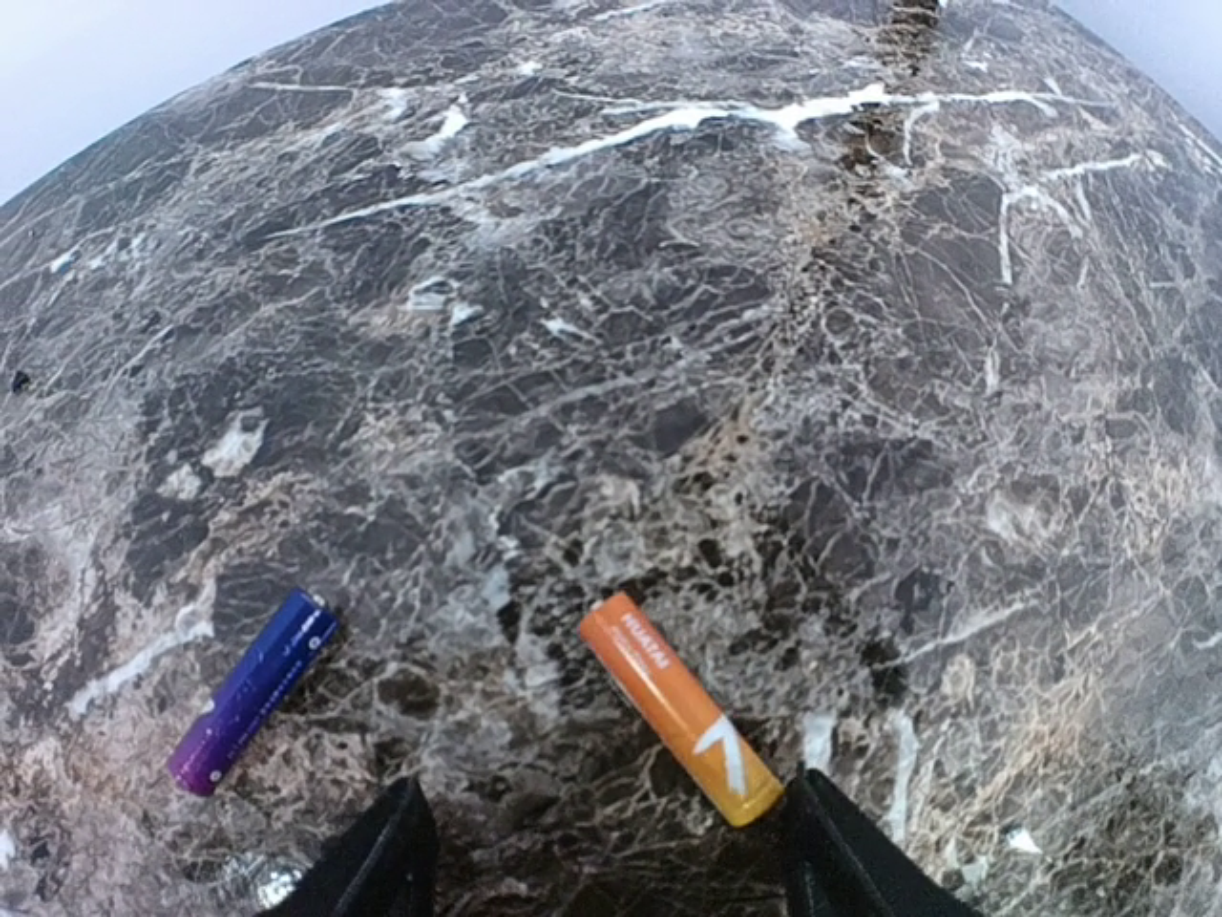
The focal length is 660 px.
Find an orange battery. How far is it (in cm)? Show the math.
Location: (659, 686)
Edge pixels: (654, 731), (704, 692)
Apparent size = √((704 − 654)² + (731 − 692)²) = 63 px
Real size ≈ 1.0 cm
Depth = focal length × real size / apparent size = 660 × 1.0 / 63 = 10.5 cm
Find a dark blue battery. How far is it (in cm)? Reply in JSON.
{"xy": [302, 625], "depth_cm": 10.2}
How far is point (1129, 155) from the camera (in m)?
0.185
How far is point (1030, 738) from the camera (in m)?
0.100
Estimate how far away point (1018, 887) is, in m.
0.088
